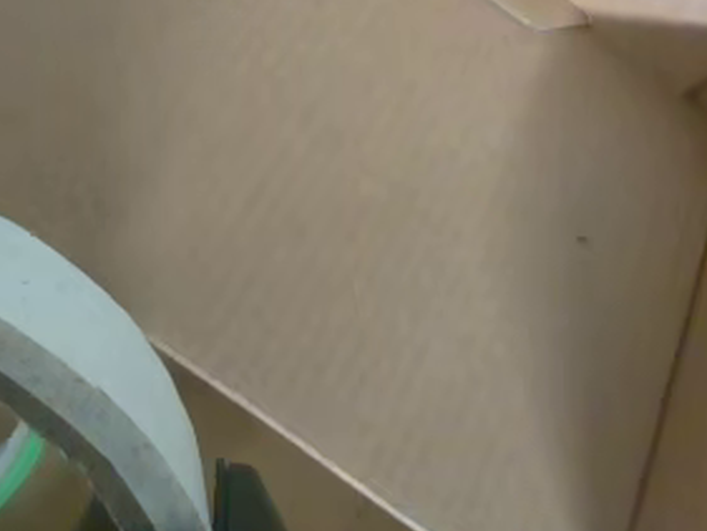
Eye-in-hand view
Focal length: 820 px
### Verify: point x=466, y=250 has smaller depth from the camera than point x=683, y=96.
yep

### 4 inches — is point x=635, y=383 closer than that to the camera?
nope

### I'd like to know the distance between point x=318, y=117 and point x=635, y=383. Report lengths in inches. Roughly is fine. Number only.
3

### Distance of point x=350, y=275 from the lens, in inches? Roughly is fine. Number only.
6

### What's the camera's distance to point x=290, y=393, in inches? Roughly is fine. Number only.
6

